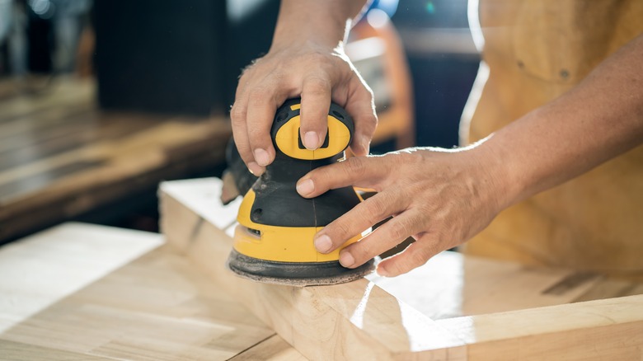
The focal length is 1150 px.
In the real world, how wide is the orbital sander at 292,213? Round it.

10 cm

